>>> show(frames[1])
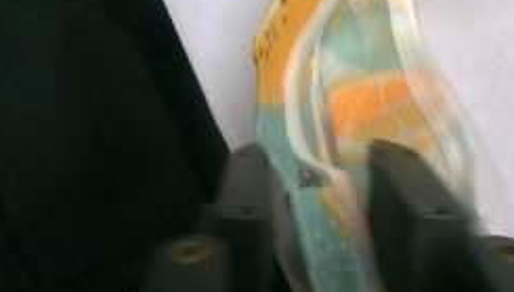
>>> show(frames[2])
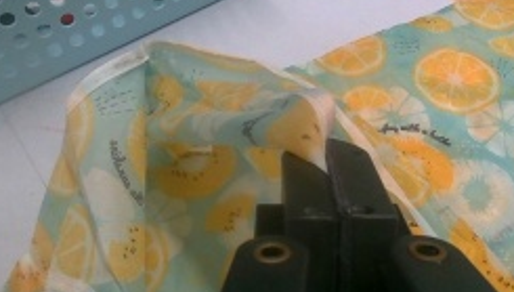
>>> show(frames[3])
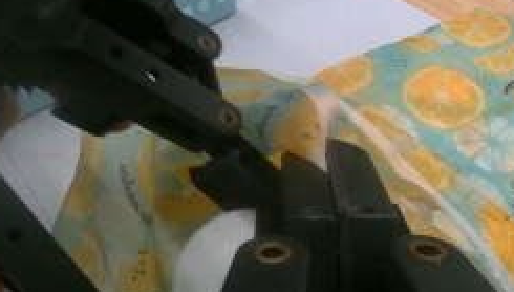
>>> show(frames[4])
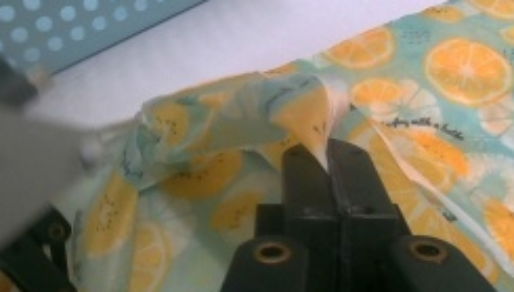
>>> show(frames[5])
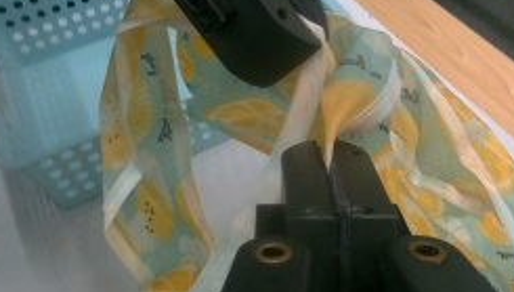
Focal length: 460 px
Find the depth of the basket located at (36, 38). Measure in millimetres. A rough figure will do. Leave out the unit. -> 480
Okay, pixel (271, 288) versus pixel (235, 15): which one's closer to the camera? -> pixel (271, 288)
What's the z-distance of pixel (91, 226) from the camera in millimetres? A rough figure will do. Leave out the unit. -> 380
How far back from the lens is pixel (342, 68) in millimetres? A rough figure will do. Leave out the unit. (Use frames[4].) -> 279
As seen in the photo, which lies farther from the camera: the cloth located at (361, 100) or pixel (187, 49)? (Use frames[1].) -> pixel (187, 49)
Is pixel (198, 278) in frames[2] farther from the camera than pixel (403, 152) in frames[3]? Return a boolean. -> false
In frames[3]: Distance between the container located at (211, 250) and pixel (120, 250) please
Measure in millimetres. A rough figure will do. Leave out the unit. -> 72
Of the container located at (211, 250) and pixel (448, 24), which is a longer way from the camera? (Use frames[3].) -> pixel (448, 24)
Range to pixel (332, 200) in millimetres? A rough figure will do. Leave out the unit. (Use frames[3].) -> 107
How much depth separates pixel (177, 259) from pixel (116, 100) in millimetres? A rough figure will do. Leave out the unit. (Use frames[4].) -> 68
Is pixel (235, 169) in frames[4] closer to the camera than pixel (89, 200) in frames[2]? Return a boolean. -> false
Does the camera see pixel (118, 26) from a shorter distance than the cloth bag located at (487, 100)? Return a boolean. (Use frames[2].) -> false
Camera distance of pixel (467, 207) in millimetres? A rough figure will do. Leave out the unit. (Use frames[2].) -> 230
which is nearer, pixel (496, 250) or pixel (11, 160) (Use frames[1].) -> pixel (496, 250)
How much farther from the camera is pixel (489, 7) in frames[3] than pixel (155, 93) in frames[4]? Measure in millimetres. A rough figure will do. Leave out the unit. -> 95
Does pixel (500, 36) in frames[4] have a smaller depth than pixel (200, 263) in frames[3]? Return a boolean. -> false
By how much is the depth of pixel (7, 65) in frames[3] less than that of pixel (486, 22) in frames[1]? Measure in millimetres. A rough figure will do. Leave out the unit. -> 42
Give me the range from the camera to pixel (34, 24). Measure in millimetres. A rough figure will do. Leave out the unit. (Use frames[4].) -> 270
